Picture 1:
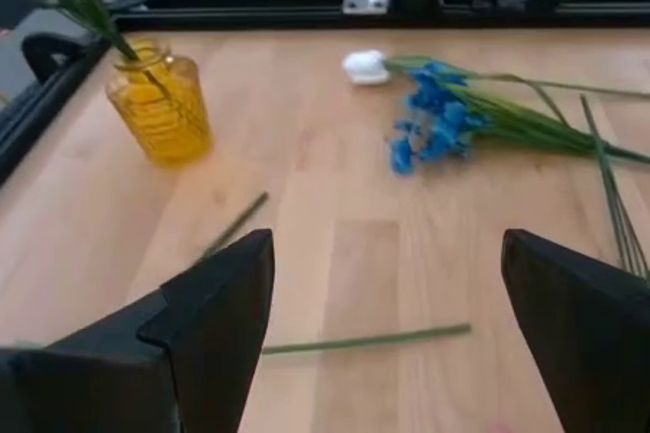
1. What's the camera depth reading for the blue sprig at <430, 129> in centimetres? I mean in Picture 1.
39.5
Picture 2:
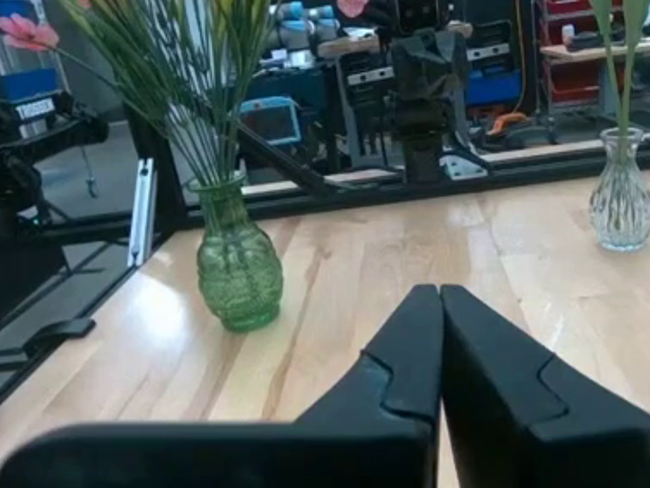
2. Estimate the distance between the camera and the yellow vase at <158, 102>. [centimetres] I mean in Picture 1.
36.5
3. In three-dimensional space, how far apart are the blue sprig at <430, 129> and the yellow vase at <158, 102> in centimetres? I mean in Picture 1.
22.0
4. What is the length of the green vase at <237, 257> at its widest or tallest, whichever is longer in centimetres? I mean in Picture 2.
12.9
